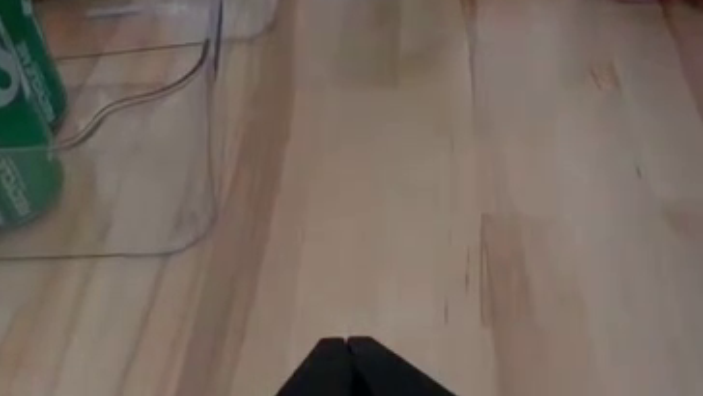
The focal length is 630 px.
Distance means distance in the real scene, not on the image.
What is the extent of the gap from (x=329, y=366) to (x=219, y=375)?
197mm

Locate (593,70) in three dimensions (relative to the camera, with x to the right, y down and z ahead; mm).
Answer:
(156, -82, 436)

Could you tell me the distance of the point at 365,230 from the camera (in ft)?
1.09

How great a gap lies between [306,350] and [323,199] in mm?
95

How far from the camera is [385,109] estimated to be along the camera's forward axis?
0.40 m

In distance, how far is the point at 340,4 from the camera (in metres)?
0.49

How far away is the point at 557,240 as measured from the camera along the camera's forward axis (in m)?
0.33

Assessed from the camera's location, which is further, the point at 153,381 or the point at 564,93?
the point at 564,93

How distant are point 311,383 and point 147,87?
14.40 inches

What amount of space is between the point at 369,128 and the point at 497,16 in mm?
156

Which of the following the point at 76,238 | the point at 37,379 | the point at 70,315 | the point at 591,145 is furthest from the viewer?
the point at 591,145

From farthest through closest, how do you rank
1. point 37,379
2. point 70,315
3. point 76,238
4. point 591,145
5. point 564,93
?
point 564,93
point 591,145
point 76,238
point 70,315
point 37,379

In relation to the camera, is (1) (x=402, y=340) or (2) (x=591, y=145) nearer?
(1) (x=402, y=340)

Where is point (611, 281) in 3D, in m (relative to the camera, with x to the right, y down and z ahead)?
(0.125, 0.041, 0.317)

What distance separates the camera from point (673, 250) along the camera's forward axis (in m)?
0.33

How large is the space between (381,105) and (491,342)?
176 millimetres

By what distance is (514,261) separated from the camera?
1.060 feet

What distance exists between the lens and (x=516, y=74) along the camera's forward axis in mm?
432

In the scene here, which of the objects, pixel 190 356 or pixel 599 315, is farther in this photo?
pixel 599 315

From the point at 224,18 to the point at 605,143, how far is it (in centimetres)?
27.6

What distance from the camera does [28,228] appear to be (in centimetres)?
32.5

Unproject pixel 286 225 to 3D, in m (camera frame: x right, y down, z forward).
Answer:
(-0.035, 0.015, 0.334)

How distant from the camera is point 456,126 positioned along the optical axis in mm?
393
